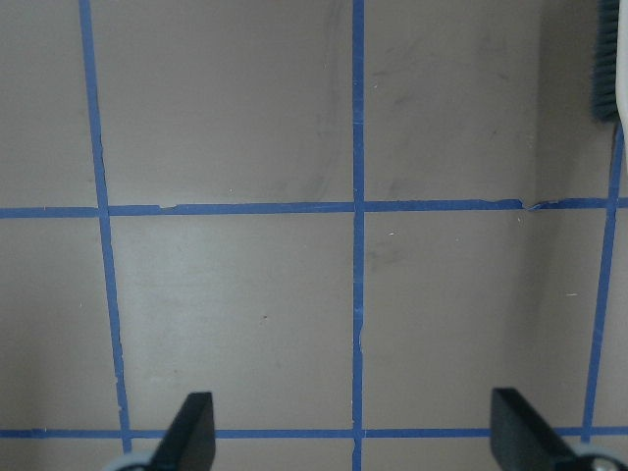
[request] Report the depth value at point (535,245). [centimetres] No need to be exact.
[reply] 43 cm or so.
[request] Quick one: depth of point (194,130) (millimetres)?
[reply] Roughly 420 mm from the viewpoint.
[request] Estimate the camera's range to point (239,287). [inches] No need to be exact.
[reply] Point (239,287) sits about 18 in away.
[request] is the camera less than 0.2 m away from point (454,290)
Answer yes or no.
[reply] no
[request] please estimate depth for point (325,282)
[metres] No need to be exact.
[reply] Approximately 0.45 m.
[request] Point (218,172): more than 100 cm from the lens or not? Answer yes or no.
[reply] no
